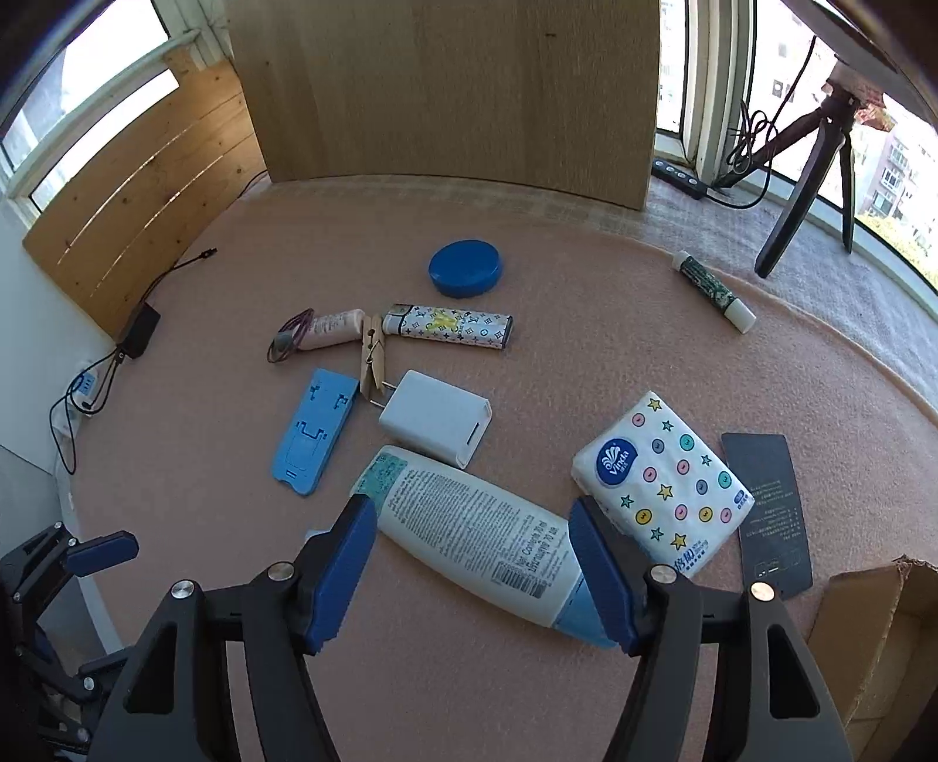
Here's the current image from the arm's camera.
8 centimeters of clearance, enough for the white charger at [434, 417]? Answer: yes
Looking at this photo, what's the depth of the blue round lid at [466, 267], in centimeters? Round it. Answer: I'd say 23 centimeters.
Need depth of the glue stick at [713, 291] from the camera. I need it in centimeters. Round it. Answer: Somewhere near 19 centimeters.
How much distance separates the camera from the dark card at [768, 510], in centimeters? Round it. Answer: Roughly 14 centimeters.
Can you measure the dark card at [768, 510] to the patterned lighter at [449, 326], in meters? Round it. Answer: Roughly 0.22 meters in a straight line.
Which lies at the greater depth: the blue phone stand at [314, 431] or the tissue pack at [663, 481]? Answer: The blue phone stand sits farther back.
